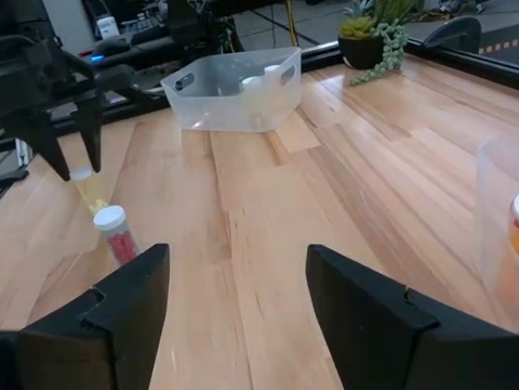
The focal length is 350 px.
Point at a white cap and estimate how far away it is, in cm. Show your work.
Position in the image: (109, 217)
Edges: (95, 224), (123, 210)
Apparent size = sqrt((123 - 95)^2 + (224 - 210)^2) = 31 px
Real size: about 2.5 cm
Distance = focal length * real size / apparent size = 350 * 2.5 / 31 = 28.2 cm
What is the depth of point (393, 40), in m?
0.56
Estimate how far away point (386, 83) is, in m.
0.54
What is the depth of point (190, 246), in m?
0.33
